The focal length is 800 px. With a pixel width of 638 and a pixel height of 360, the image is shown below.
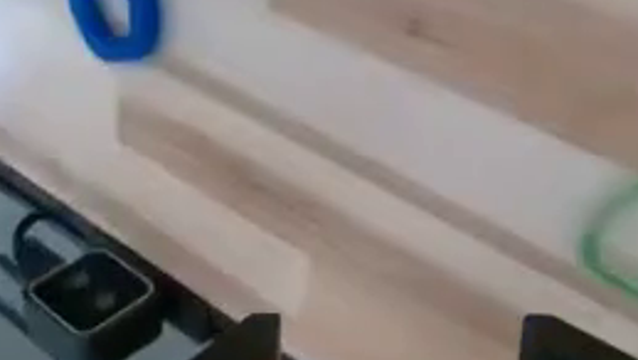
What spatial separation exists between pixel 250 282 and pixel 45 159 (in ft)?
0.44

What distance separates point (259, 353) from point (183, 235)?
0.27m

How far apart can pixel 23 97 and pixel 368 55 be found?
0.678ft

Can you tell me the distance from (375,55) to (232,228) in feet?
0.35

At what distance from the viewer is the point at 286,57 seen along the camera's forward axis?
27.9 centimetres

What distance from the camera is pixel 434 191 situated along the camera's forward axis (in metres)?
0.26

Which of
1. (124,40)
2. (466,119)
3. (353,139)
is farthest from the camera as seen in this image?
(124,40)

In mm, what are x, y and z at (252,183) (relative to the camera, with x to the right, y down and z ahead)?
(-26, 2, 311)

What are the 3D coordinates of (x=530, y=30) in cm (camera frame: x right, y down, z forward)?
(5.8, -4.1, 22.2)

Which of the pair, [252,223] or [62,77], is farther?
[62,77]

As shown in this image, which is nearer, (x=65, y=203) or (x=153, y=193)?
(x=153, y=193)

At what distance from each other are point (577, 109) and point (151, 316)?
21.3 centimetres

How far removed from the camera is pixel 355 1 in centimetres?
25.4

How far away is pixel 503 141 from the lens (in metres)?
0.24

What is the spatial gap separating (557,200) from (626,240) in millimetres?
22

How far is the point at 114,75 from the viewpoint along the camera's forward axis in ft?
1.12

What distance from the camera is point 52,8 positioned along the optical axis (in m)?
0.35

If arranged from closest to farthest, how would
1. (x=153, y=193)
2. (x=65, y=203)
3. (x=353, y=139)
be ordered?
(x=353, y=139) → (x=153, y=193) → (x=65, y=203)

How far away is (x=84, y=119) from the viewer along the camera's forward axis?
365 millimetres

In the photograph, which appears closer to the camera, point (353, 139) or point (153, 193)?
point (353, 139)

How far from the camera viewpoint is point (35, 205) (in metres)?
0.42

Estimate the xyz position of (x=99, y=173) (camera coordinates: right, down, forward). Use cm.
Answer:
(-10.1, -0.3, 37.2)

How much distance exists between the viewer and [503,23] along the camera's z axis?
22.7 cm
